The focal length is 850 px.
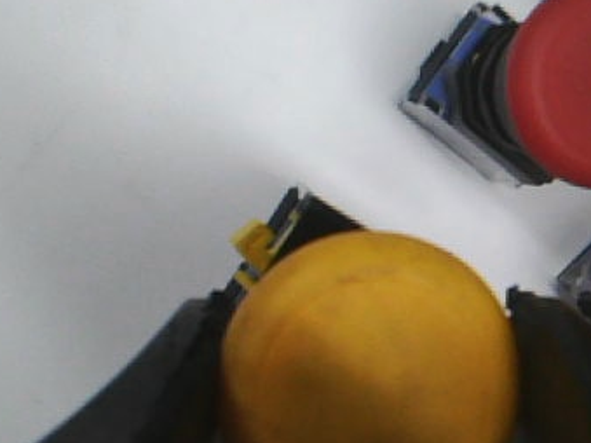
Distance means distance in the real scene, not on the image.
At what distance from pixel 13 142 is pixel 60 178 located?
0.014 m

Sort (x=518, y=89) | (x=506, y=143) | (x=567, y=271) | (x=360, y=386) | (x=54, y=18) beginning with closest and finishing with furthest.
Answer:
(x=360, y=386)
(x=518, y=89)
(x=506, y=143)
(x=54, y=18)
(x=567, y=271)

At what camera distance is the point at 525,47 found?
0.478 ft

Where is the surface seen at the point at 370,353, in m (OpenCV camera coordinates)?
(0.010, 0.017, 0.109)

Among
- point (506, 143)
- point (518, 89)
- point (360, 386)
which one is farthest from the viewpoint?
point (506, 143)

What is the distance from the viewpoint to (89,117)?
21.0 cm

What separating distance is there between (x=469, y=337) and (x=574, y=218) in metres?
0.130

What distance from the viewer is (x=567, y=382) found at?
0.098 meters

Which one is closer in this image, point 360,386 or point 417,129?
point 360,386

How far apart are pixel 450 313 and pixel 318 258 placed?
0.019 meters

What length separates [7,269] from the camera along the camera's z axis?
0.211 meters

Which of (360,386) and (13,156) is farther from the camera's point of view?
(13,156)

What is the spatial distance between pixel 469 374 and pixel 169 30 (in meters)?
0.131

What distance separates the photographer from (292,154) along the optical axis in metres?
0.216

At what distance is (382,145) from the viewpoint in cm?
21.9

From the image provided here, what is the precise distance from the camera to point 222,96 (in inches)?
8.39

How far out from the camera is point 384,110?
0.716ft

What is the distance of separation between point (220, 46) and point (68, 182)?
1.93 inches

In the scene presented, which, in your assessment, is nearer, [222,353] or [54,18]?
[222,353]

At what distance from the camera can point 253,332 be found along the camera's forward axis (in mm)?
112

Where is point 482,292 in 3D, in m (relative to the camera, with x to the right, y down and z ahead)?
(0.025, 0.010, 0.114)

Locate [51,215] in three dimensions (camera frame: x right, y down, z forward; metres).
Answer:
(-0.058, -0.002, 0.211)
